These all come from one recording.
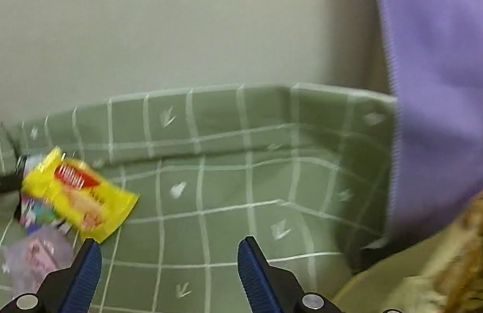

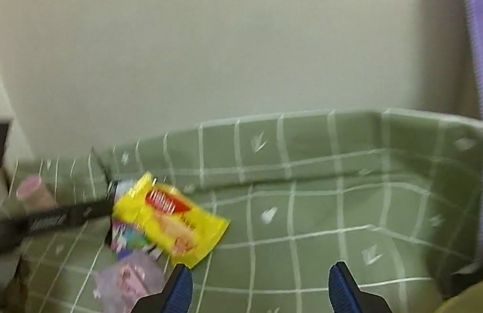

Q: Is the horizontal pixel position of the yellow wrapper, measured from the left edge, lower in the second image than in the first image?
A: no
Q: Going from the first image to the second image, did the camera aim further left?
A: yes
